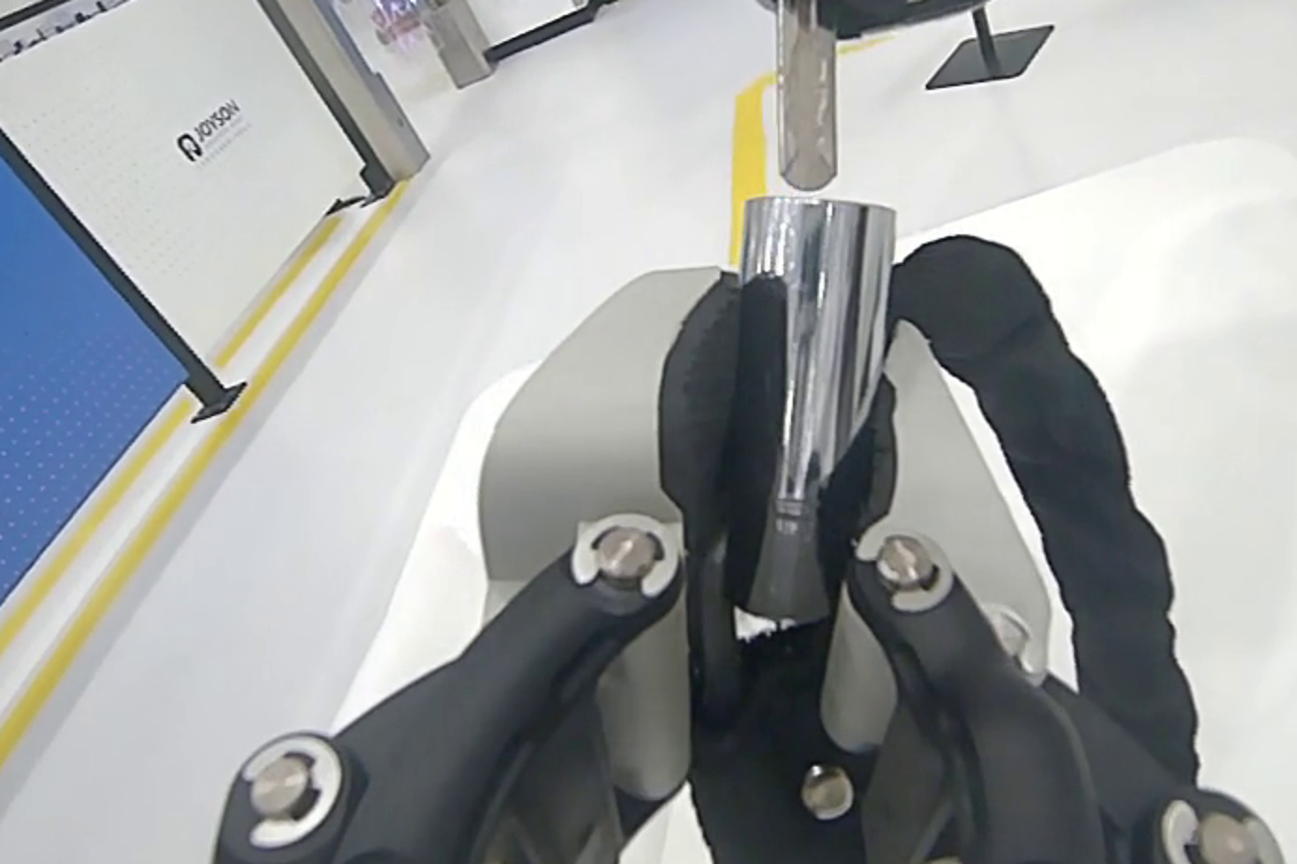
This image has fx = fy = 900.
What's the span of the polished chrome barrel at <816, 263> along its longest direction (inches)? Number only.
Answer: 1.9
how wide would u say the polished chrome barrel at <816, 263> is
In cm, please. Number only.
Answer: 1.6
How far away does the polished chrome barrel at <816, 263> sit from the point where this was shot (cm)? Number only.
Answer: 10.6
